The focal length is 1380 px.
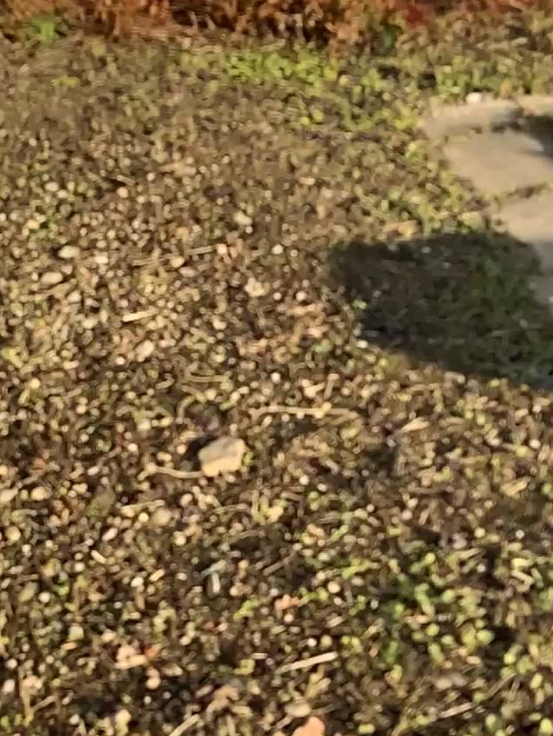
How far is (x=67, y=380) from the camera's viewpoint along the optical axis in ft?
8.79

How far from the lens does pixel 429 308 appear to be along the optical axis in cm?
298

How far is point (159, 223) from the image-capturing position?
11.1ft

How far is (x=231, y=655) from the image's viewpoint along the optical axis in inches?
76.2

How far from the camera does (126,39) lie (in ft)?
15.9

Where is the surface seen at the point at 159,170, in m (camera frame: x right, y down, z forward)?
(-0.31, -0.53, 3.73)

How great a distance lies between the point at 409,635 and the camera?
1977 millimetres

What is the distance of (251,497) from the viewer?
2298 mm

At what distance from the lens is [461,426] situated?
2.52 metres

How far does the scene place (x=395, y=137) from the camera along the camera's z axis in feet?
13.1
